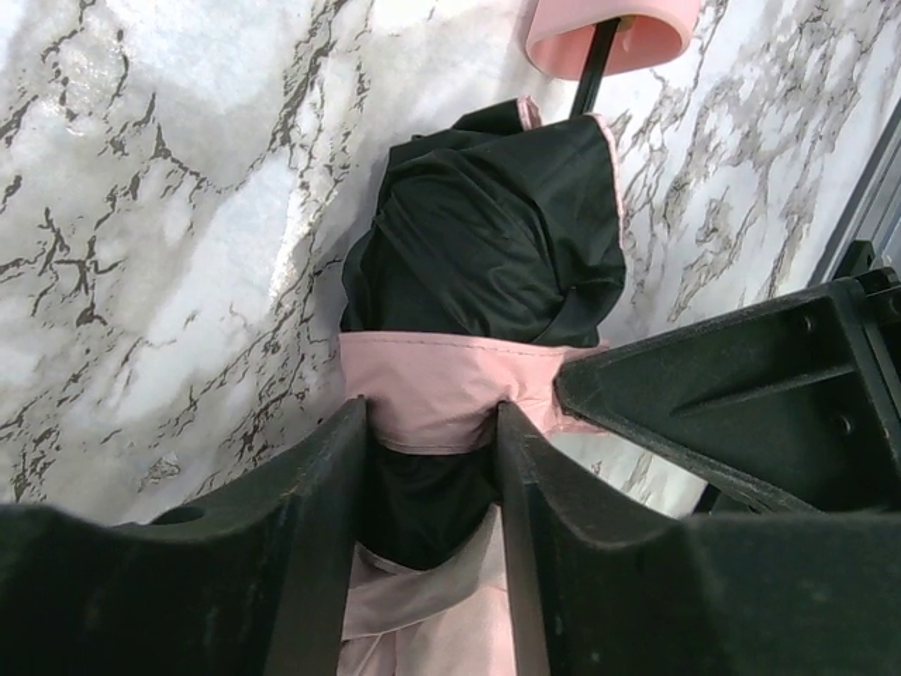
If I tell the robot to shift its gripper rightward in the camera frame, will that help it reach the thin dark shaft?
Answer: yes
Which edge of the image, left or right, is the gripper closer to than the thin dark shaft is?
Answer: left
